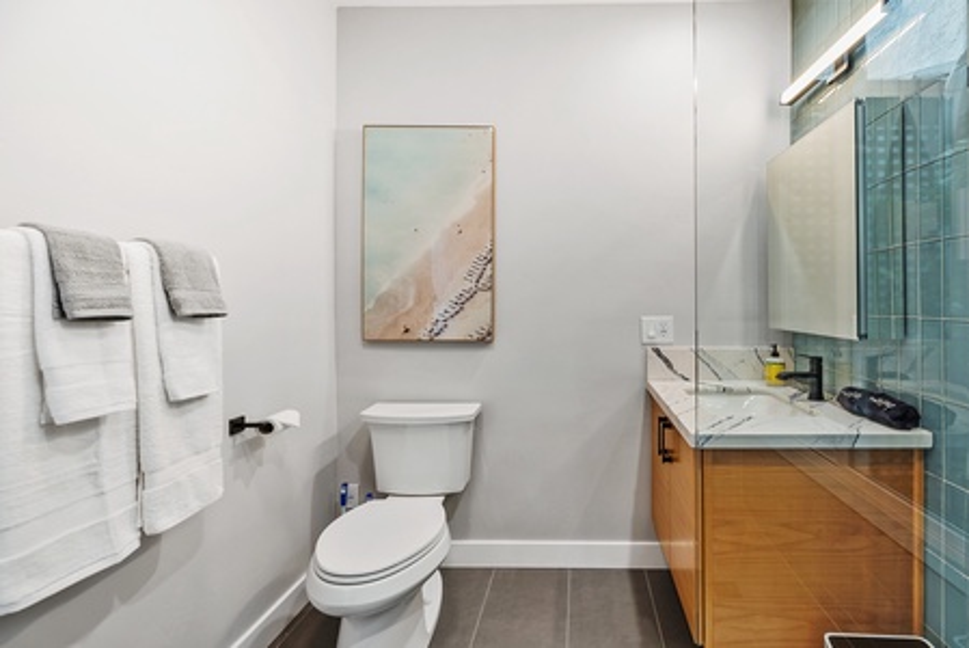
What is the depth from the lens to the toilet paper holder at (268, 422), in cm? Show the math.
Edge pixels: (228, 428), (300, 419)
Real size across the line of sight: about 22.8 cm
Apparent size = sqrt((300 - 228)^2 + (428 - 419)^2) = 73 px
Focal length: about 510 px
Depth = focal length * real size / apparent size = 510 * 22.8 / 73 = 159.3 cm
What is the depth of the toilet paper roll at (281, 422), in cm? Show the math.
Edge pixels: (267, 420), (300, 412)
Real size across the line of sight: about 10.8 cm
Apparent size = sqrt((300 - 267)^2 + (420 - 412)^2) = 34 px
Depth = focal length * real size / apparent size = 510 * 10.8 / 34 = 162.0 cm
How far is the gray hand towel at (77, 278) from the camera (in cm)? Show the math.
Edge pixels: (23, 226), (131, 317)
Real size across the line of sight: about 25.5 cm
Apparent size = sqrt((131 - 23)^2 + (317 - 226)^2) = 141 px
Depth = focal length * real size / apparent size = 510 * 25.5 / 141 = 92.2 cm
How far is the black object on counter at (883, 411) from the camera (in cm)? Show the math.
Edge pixels: (837, 393), (920, 424)
Real size across the line of sight: about 21.8 cm
Apparent size = sqrt((920 - 837)^2 + (424 - 393)^2) = 89 px
Depth = focal length * real size / apparent size = 510 * 21.8 / 89 = 124.9 cm
